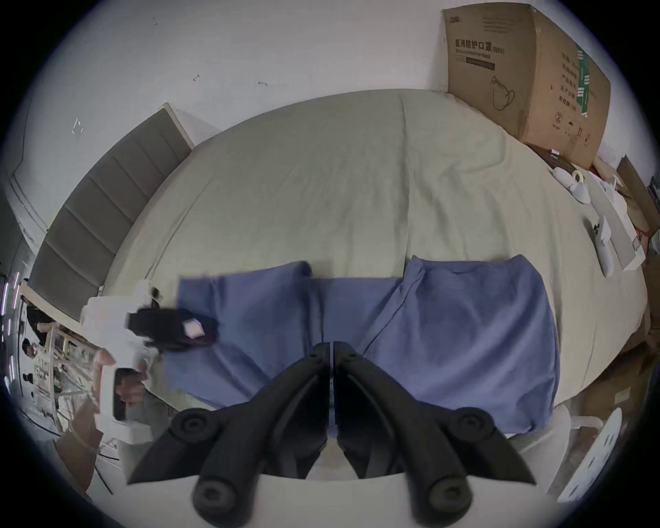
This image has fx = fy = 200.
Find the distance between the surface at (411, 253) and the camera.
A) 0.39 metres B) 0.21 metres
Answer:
B)
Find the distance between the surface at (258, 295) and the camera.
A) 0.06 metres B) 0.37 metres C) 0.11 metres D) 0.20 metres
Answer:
D)
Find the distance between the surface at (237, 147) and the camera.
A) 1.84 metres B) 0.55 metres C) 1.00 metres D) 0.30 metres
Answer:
B)
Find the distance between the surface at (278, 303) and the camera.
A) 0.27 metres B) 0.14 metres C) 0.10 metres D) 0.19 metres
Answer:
D)
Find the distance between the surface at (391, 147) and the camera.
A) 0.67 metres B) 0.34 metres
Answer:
B)
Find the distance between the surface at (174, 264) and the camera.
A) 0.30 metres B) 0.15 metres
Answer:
A)
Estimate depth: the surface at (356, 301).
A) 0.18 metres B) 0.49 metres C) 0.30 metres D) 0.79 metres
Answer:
A)
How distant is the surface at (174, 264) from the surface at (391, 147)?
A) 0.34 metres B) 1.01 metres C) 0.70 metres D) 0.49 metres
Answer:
D)
